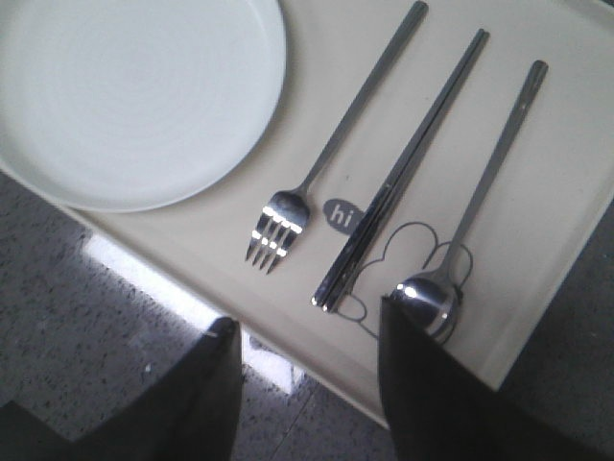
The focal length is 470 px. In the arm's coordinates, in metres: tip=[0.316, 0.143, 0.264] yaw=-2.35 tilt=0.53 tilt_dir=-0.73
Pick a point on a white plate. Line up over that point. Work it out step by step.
White plate: pixel (135, 101)
Spot straight below the gripper: (322, 322)
Offset right in the image ~ -0.107 m
Offset up in the image ~ 0.131 m
Image right, in the arm's axes = (cos(yaw), sin(yaw)) = (cos(-2.35), sin(-2.35)) = (-0.703, -0.711)
Image up, in the arm's axes = (-sin(yaw), cos(yaw)) = (0.711, -0.703)
Move = offset right * image right + offset up * image up = -0.107 * (-0.703, -0.711) + 0.131 * (0.711, -0.703) = (0.168, -0.016) m
New position = tip + move = (0.316, 0.143) + (0.168, -0.016) = (0.484, 0.127) m
Length of the move = sqrt(0.168**2 + (-0.016)**2) = 0.169 m
Lined up before the move (within 0.02 m)? 0.169 >= 0.02, so no
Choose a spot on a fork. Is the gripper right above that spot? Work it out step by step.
Fork: pixel (284, 218)
Spot straight below the gripper: (322, 322)
Offset right in the image ~ -0.020 m
Offset up in the image ~ 0.057 m
Image right, in the arm's axes = (cos(yaw), sin(yaw)) = (cos(-2.35), sin(-2.35)) = (-0.703, -0.711)
Image up, in the arm's axes = (-sin(yaw), cos(yaw)) = (0.711, -0.703)
Move = offset right * image right + offset up * image up = -0.020 * (-0.703, -0.711) + 0.057 * (0.711, -0.703) = (0.055, -0.026) m
New position = tip + move = (0.316, 0.143) + (0.055, -0.026) = (0.371, 0.117) m
Length of the move = sqrt(0.055**2 + (-0.026)**2) = 0.061 m
Lined up (within 0.02 m)? 0.061 >= 0.02, so no
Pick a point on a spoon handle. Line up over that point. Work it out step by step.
Spoon handle: pixel (538, 71)
Spot straight below the gripper: (322, 322)
Offset right in the image ~ 0.130 m
Offset up in the image ~ 0.141 m
Image right, in the arm's axes = (cos(yaw), sin(yaw)) = (cos(-2.35), sin(-2.35)) = (-0.703, -0.711)
Image up, in the arm's axes = (-sin(yaw), cos(yaw)) = (0.711, -0.703)
Move = offset right * image right + offset up * image up = 0.130 * (-0.703, -0.711) + 0.141 * (0.711, -0.703) = (0.009, -0.192) m
New position = tip + move = (0.316, 0.143) + (0.009, -0.192) = (0.325, -0.049) m
Length of the move = sqrt(0.009**2 + (-0.192)**2) = 0.192 m
Lined up before the move (within 0.02 m)? 0.192 >= 0.02, so no
